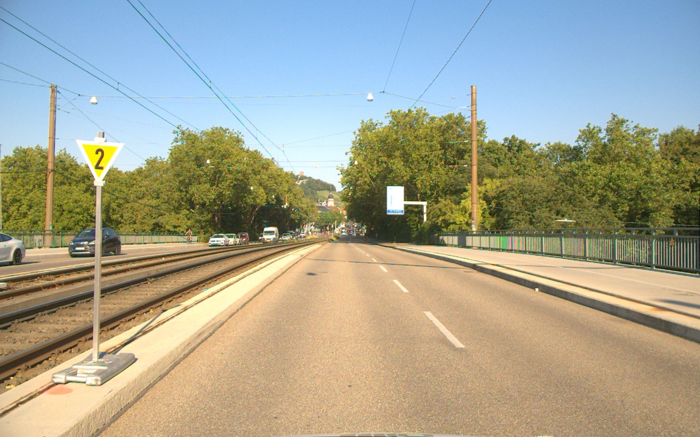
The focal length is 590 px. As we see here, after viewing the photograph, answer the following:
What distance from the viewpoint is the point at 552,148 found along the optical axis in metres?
59.7

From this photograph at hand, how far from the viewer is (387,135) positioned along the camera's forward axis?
69502 mm

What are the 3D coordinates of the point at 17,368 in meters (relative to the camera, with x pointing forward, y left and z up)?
(5.60, 3.22, -1.39)

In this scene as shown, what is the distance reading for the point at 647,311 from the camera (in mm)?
9359

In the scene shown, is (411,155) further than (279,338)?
Yes

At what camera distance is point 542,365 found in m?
6.28

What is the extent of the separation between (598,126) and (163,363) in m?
56.6

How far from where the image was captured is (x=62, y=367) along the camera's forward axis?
605cm

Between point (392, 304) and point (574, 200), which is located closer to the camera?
point (392, 304)

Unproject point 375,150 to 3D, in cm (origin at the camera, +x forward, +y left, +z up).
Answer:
(7059, -238, 734)

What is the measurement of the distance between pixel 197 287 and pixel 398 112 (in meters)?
62.1

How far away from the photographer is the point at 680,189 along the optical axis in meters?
51.9

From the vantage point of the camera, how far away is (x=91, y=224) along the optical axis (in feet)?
186

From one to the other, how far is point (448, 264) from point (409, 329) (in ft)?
49.7

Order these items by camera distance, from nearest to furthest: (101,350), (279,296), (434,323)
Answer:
(101,350) < (434,323) < (279,296)

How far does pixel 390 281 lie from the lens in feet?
50.9

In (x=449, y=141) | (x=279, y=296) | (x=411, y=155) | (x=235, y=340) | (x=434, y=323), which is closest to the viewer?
(x=235, y=340)

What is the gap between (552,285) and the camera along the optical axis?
13458 millimetres

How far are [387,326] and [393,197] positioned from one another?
5968cm

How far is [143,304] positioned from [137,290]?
3.79 m

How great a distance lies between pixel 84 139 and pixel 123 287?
811cm

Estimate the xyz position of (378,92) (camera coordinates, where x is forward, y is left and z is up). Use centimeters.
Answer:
(2957, -113, 588)

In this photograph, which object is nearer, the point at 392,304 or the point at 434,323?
the point at 434,323
